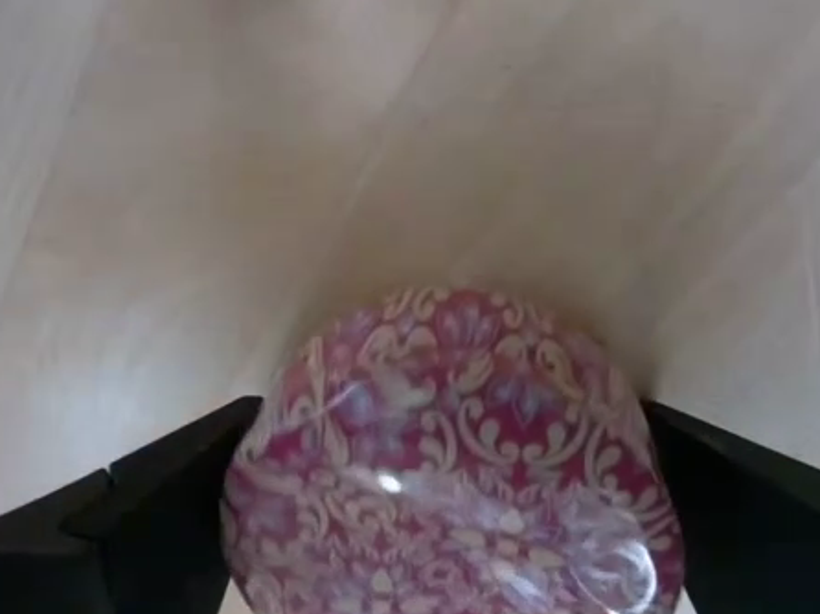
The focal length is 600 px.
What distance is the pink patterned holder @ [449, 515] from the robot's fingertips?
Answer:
Something like 34 millimetres.
